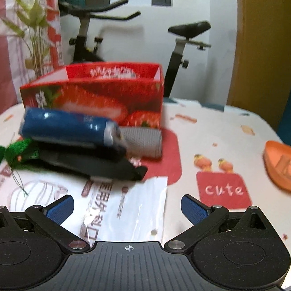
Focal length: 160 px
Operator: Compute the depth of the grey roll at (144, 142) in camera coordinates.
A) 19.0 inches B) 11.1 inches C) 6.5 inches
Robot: B) 11.1 inches
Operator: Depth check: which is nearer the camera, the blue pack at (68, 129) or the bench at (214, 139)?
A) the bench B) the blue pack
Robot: B) the blue pack
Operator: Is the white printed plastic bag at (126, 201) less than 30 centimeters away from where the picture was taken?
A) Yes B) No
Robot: A) Yes
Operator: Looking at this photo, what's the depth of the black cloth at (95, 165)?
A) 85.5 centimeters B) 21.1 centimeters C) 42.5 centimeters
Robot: B) 21.1 centimeters
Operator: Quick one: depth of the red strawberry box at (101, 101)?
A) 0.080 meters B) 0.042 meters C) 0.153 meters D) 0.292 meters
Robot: D) 0.292 meters
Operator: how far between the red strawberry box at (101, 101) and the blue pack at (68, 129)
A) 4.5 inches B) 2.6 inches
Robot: A) 4.5 inches
